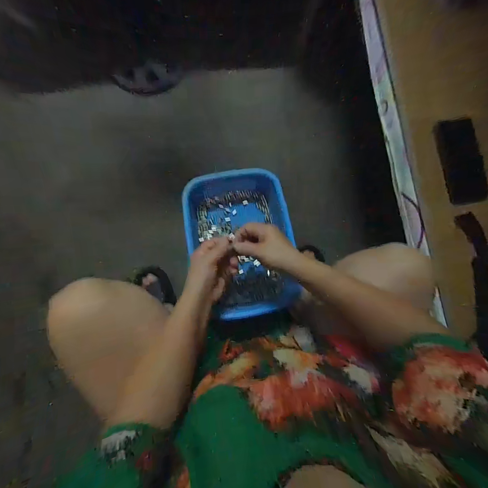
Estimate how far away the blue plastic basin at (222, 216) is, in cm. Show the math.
Endpoints: (228, 170), (253, 317)
Physical size ≈ 31.6 cm
Size in pixels = √((253 - 228)² + (317 - 170)²) = 149 px
Focal length ≈ 250 px
Distance from the camera = focal length · physical size / size in pixels = 250 · 31.6 / 149 = 53.0 cm
